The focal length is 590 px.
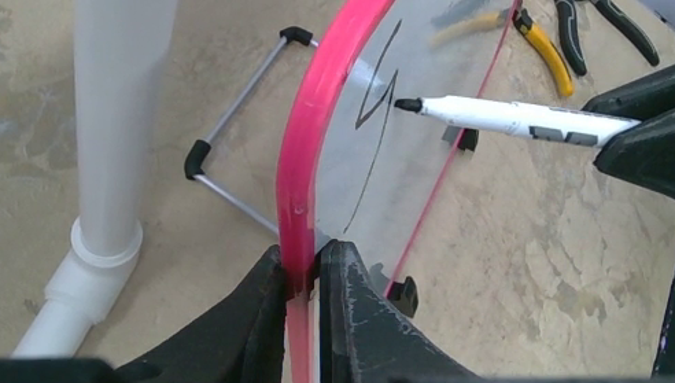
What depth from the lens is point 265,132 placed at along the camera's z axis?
406 mm

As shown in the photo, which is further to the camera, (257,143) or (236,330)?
(257,143)

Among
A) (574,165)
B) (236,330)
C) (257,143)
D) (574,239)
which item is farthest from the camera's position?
(574,165)

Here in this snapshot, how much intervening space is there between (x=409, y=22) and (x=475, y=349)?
310 millimetres

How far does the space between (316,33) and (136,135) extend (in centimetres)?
28.8

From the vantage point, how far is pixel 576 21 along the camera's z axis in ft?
1.97

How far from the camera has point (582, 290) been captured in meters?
0.46

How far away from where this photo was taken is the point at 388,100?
0.15 m

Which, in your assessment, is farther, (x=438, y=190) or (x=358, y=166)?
(x=438, y=190)

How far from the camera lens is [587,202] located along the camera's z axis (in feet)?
1.63

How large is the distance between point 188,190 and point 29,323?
113 mm

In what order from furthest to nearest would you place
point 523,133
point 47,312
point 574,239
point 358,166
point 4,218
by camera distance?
point 574,239 > point 4,218 > point 47,312 > point 523,133 > point 358,166

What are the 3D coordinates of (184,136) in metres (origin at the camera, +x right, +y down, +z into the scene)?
(-0.099, -0.036, 0.382)

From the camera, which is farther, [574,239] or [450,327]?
[574,239]

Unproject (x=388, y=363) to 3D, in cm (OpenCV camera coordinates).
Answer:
(0.7, 2.2, 7.7)

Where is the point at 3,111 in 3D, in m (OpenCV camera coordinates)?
(-0.197, -0.047, 0.346)

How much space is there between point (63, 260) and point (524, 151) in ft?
1.18

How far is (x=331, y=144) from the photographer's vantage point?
0.11 m

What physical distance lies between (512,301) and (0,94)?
0.36m

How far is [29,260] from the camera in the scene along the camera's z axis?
32.1 cm

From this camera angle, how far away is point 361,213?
17.1 centimetres

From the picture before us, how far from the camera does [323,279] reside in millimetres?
120

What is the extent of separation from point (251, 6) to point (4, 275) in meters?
0.25
